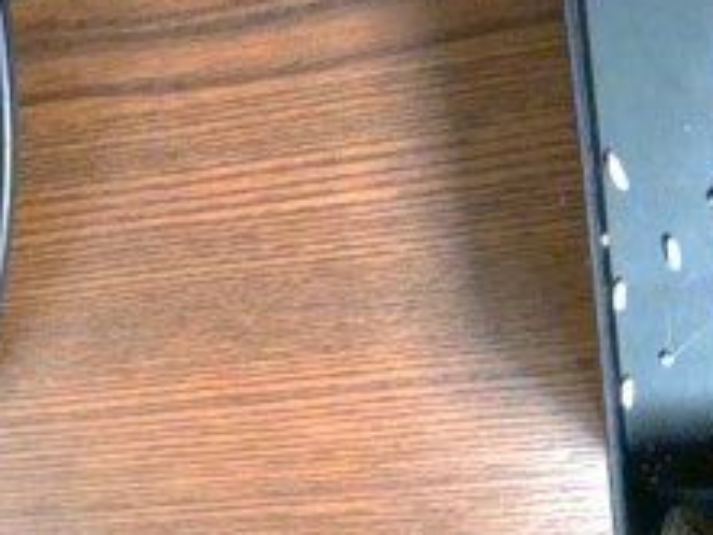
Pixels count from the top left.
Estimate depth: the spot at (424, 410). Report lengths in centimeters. Roughly 22.8 cm from the viewpoint.
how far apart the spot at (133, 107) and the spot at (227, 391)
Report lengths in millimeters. Around 67 mm, point to point.
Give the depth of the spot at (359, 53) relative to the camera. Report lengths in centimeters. It's about 18.7 cm away.
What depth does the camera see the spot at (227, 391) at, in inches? Its depth is about 8.9 in.
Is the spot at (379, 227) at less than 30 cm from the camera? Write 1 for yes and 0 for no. 1
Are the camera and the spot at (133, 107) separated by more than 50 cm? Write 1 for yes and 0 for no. 0
